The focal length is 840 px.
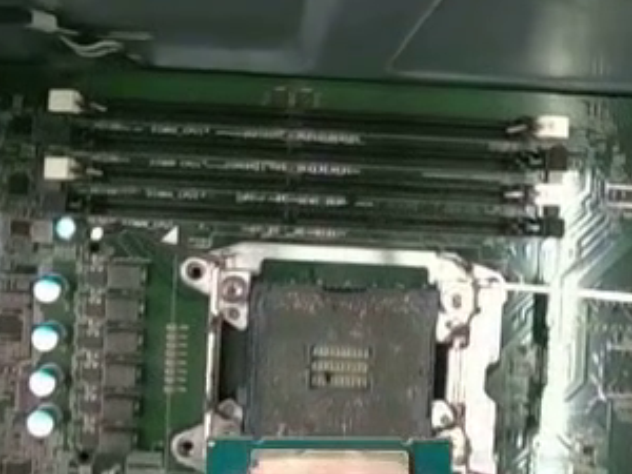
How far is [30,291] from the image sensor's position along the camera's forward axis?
261mm

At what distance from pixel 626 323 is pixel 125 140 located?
0.171m

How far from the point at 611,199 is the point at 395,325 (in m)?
0.082

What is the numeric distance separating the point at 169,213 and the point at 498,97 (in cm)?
11.1

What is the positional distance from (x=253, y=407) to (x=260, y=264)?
4.5 cm

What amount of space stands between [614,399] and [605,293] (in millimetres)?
34

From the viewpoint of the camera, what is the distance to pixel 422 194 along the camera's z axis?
0.875 feet

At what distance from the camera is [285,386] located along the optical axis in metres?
0.264

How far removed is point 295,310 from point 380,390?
37 millimetres

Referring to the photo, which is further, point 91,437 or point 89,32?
point 91,437

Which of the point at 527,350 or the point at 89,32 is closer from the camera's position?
the point at 89,32

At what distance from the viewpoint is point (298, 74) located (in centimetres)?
26.5

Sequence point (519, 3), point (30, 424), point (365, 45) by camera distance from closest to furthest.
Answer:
point (519, 3) < point (365, 45) < point (30, 424)

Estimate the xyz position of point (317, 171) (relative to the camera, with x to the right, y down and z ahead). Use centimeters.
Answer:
(0.0, -2.1, 26.5)

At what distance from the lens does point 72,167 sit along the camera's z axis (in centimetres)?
24.7

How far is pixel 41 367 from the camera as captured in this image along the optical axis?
0.260 meters

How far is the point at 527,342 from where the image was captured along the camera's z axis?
10.69 inches

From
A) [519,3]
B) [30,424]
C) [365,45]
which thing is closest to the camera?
[519,3]

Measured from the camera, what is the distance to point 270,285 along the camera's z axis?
0.864 feet

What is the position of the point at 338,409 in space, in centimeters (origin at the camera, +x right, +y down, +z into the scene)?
(0.7, 5.4, 26.5)

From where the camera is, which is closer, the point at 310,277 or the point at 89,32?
the point at 89,32

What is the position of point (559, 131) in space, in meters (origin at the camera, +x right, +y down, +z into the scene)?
(0.073, -0.032, 0.253)

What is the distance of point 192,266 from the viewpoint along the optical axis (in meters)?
0.265
